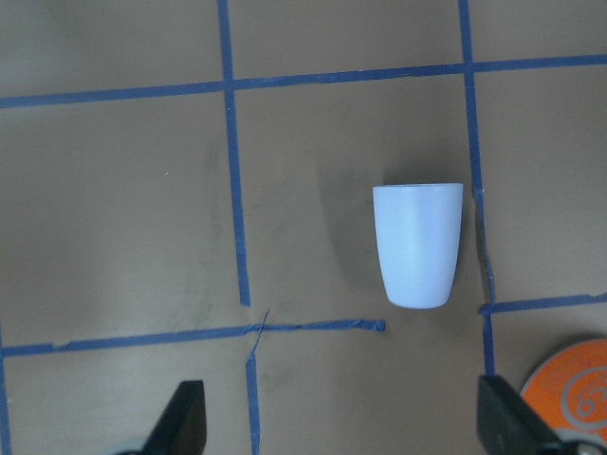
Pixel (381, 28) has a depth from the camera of 43 cm.
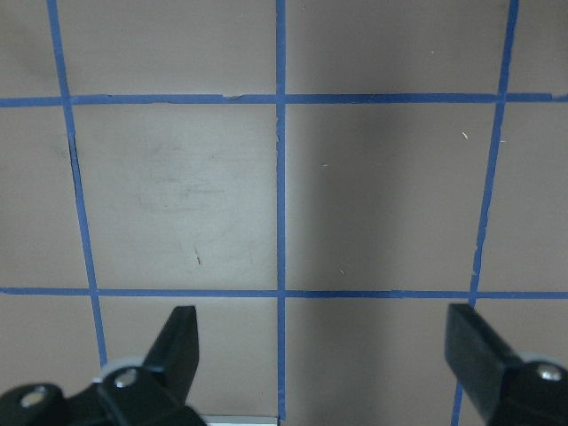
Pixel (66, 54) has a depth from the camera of 45 cm.
